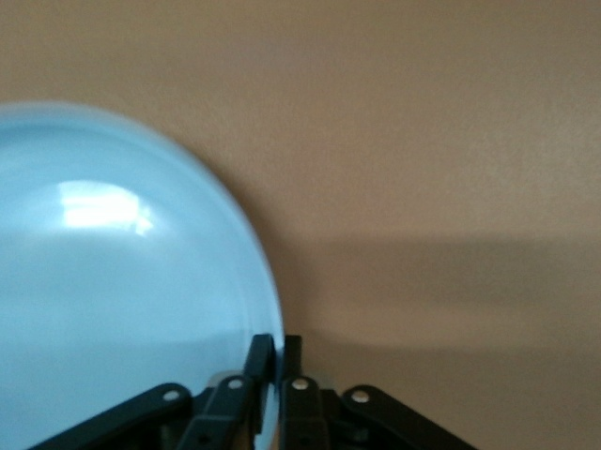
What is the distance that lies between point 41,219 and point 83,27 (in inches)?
3.60

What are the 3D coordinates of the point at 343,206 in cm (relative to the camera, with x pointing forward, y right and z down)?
(16.7, 1.8, -0.9)

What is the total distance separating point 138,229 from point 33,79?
3.46 inches

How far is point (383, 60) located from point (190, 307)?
14.4 cm

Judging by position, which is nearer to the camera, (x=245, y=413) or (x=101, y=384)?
(x=245, y=413)

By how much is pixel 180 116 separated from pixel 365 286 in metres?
0.12

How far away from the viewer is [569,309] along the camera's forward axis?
0.541ft

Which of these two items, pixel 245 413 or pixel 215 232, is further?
pixel 215 232

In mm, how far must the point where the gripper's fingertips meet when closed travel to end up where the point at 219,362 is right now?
29

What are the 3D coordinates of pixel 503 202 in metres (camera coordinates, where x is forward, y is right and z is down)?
(0.164, 0.091, -0.011)

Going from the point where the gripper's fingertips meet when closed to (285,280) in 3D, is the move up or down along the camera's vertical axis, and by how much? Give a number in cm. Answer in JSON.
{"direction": "up", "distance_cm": 3.5}

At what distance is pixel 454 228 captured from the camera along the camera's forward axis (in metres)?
0.17

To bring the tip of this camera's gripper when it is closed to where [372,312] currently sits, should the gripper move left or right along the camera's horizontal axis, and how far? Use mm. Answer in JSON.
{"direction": "right", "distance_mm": 43}

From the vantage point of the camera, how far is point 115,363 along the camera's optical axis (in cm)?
17.2

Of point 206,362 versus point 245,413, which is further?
point 206,362

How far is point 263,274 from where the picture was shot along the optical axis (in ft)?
0.52

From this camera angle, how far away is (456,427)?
169mm

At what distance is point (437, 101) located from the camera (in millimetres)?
163

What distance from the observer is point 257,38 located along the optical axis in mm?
165

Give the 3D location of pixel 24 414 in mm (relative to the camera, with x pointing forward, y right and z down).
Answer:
(172, -133, 90)

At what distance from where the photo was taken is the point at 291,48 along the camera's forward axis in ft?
0.54

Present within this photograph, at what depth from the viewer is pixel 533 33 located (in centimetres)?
16.0

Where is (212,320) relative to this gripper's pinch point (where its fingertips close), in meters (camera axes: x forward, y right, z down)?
(0.004, -0.031, -0.016)

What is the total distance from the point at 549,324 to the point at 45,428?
0.24 meters

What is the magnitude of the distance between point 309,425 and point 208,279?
91 millimetres
